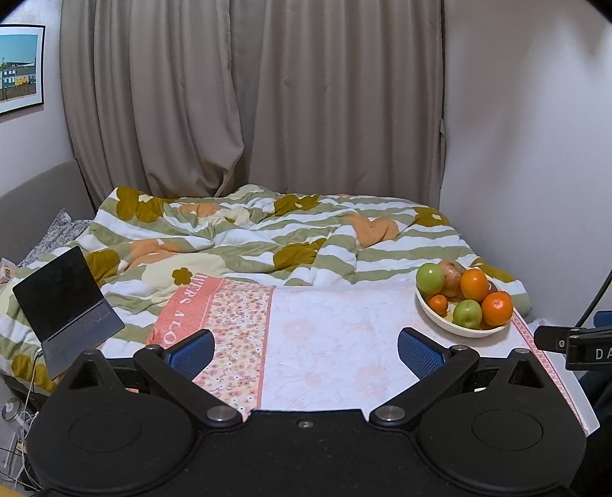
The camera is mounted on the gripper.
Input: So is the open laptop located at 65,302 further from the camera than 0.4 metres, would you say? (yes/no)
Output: yes
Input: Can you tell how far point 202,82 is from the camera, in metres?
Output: It's roughly 1.111 metres from the lens.
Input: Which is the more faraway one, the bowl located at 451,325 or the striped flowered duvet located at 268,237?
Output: The more distant is the striped flowered duvet.
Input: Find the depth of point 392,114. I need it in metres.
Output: Around 1.375 metres.
